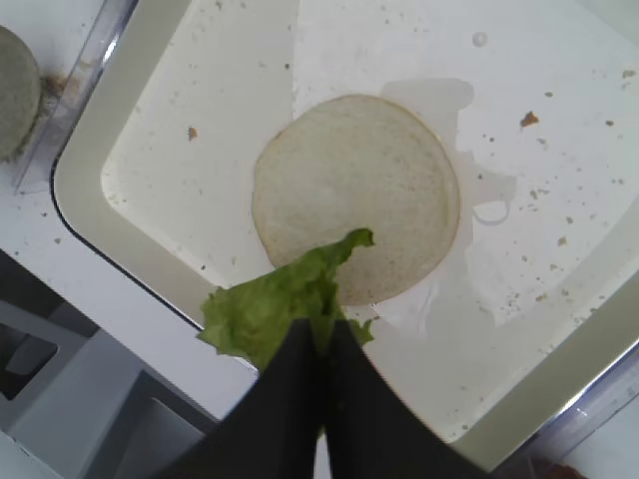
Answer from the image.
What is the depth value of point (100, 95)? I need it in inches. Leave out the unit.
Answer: 8.9
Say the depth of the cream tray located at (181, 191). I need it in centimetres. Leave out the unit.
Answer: 25.1
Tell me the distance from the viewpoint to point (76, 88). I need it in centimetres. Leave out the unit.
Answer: 23.9
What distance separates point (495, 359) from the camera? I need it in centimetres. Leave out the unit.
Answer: 24.0
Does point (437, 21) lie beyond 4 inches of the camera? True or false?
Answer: True
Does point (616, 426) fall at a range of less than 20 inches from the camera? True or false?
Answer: True
